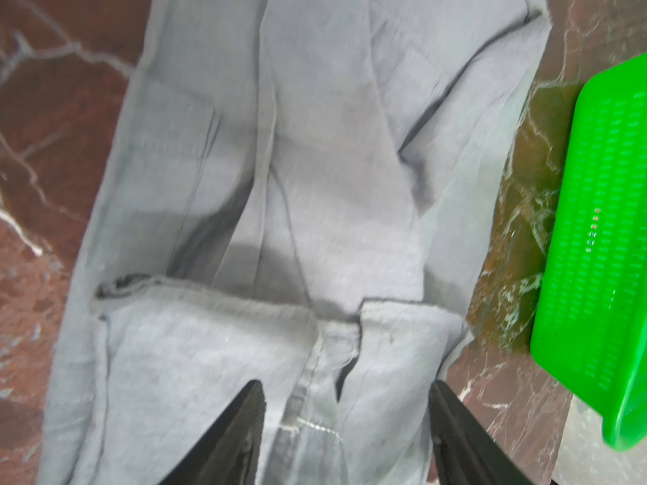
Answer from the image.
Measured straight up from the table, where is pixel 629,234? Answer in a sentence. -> Its height is 0.073 m.
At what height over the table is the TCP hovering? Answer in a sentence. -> I'd estimate 0.094 m.
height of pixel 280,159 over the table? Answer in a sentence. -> Its height is 0.016 m.
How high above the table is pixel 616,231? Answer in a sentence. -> Its height is 0.064 m.
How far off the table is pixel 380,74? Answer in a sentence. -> Its height is 0.018 m.
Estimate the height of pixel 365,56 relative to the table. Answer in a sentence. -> It's 0.018 m up.
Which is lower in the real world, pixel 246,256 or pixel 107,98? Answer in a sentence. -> It's pixel 107,98.
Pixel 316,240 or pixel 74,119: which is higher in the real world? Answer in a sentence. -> It's pixel 316,240.
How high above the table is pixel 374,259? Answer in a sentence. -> It's 0.038 m up.
